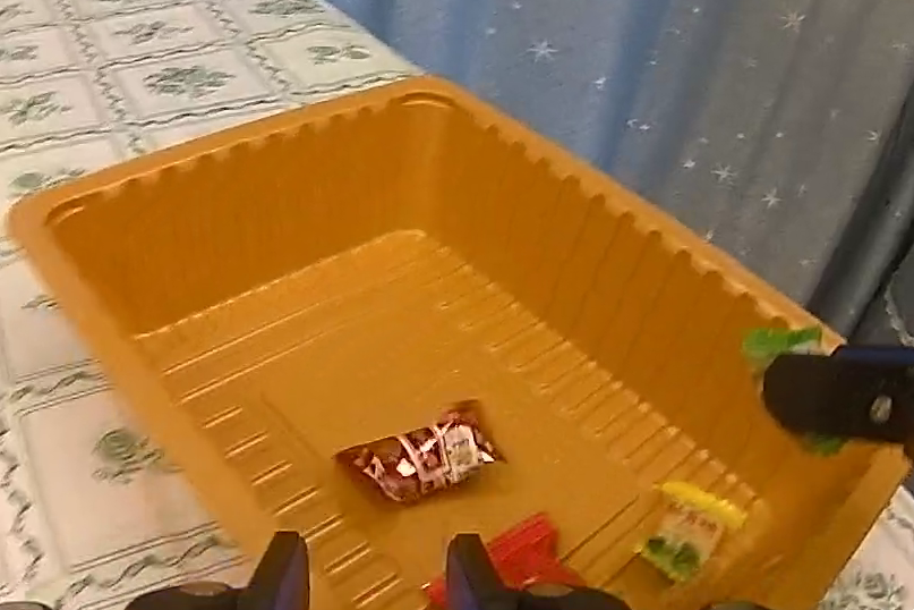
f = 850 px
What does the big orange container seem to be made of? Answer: It seems to be made of molded plastic.
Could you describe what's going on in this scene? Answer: An orange tray with a few small wrapped packets in it sits on a table with a green-and-white patterned covering. Dark gripper fingers show at the bottom edge, and another dark gripper at the right is holding something green over the tray. A blue-grey curtain with white star shapes hangs behind.
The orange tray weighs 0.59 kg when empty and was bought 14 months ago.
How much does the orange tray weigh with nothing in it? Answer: The orange tray weighs 0.59 kg when empty.
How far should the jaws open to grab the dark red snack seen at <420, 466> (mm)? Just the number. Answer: 23
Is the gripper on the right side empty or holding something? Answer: Holding something green
